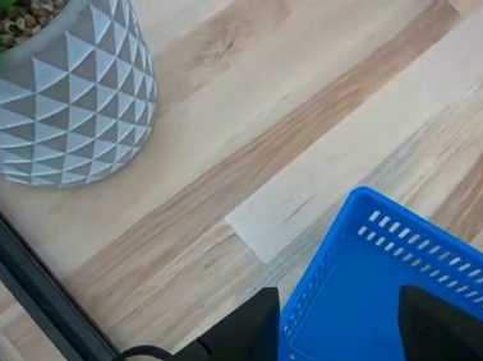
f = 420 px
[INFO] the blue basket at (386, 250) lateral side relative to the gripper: Right
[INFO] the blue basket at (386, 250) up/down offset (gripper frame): Down 5.3 cm
